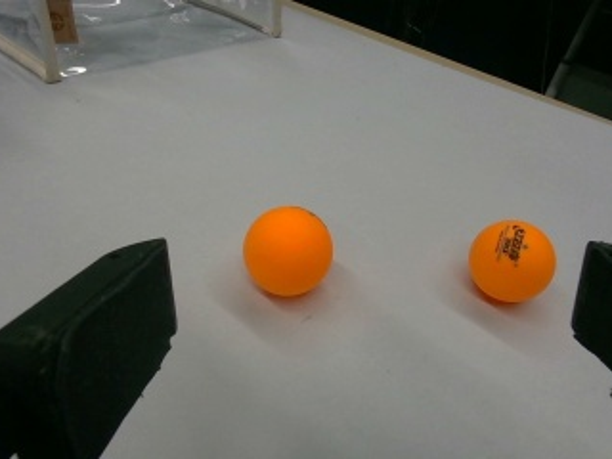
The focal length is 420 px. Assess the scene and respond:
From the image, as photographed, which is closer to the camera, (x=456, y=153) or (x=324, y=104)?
(x=456, y=153)

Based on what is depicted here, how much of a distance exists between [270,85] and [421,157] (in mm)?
155

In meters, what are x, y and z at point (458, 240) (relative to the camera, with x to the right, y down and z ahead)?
(0.091, 0.006, 0.241)

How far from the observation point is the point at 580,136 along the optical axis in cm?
36.5

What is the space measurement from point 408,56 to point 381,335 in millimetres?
389

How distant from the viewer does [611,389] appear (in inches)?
6.89

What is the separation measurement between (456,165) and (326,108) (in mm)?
119

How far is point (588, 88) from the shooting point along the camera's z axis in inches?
56.34

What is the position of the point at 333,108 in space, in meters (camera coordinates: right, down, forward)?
(0.024, -0.103, 0.353)

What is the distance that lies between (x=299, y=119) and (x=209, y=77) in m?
0.101

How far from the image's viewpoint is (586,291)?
8.1 cm

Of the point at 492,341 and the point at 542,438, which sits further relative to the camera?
the point at 492,341

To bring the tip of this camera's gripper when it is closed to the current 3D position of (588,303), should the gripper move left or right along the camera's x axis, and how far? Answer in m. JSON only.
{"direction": "right", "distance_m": 0.040}

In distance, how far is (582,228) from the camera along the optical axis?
262mm

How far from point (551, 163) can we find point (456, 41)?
5.021 ft

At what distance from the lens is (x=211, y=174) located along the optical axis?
26.4 centimetres

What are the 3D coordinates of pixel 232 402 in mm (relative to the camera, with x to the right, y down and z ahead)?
(-27, 65, 159)

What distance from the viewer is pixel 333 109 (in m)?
0.351

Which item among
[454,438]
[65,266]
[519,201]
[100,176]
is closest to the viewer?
[454,438]

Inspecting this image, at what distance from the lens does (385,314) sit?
7.69 inches

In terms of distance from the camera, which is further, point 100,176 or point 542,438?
point 100,176

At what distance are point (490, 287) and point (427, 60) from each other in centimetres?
36.6

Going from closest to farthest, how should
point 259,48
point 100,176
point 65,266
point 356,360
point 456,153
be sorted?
1. point 356,360
2. point 65,266
3. point 100,176
4. point 456,153
5. point 259,48

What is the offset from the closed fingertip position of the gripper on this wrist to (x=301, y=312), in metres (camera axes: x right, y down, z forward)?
(-0.019, 0.032, 0.081)

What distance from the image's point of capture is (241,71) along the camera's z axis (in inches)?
15.33

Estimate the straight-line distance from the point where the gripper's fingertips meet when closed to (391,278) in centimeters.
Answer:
10.7

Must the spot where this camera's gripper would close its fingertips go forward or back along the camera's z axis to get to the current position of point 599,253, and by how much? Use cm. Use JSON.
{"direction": "back", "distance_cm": 3.4}
